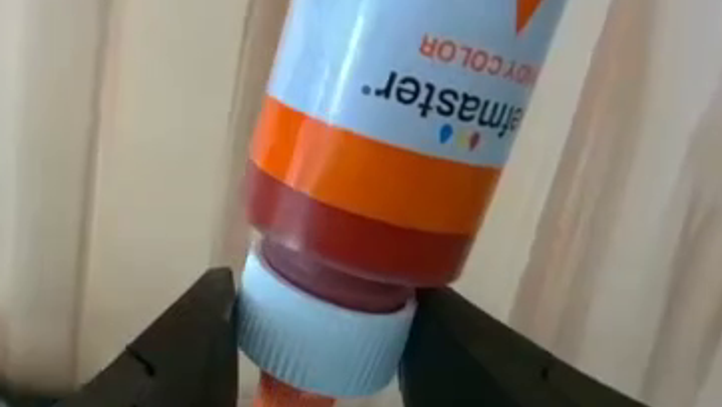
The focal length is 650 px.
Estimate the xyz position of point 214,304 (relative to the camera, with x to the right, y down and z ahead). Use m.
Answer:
(-0.020, 0.014, 0.088)

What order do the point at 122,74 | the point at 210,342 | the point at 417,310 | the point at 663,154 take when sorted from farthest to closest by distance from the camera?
1. the point at 663,154
2. the point at 122,74
3. the point at 417,310
4. the point at 210,342

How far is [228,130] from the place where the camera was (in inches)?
9.98

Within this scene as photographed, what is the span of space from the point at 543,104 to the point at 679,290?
0.101 m

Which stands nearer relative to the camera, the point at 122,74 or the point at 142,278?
the point at 122,74

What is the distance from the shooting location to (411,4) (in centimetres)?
8.1

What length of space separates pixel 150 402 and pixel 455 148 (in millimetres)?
49

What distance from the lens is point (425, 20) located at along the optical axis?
0.267 feet

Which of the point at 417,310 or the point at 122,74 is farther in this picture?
the point at 122,74

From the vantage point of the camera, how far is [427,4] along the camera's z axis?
0.265ft

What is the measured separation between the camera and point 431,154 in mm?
85

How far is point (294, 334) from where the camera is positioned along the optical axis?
89mm

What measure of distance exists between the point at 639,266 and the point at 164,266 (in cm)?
19.9

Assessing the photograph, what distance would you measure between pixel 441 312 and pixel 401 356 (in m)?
0.014

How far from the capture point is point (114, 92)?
0.245 metres

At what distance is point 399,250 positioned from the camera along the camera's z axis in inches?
3.43

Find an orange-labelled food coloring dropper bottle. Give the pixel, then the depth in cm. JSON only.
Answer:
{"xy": [431, 86], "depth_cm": 8.3}

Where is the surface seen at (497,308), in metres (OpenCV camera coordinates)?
(0.057, 0.045, 0.288)
